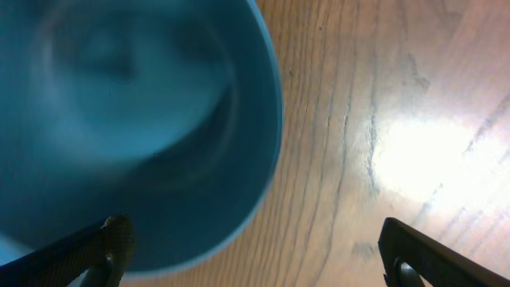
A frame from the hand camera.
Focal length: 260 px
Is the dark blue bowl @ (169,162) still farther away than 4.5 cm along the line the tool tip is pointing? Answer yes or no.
Yes.
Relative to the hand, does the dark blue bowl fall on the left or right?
Left.
